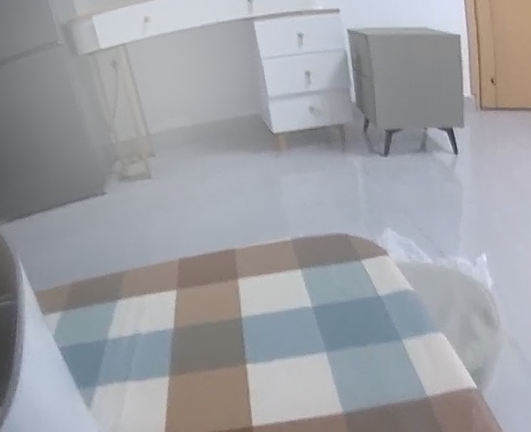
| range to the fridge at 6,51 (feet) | 4.9 |
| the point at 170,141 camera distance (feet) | 7.5 |
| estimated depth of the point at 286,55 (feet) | 5.8 |
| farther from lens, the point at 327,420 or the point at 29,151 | point at 29,151 |
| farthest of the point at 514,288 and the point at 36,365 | point at 514,288 |
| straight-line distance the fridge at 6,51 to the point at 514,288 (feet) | 5.7 |
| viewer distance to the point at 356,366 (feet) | 1.1 |
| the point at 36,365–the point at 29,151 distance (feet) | 5.6 |
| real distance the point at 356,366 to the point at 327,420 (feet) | 0.2 |
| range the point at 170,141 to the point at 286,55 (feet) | 2.5 |
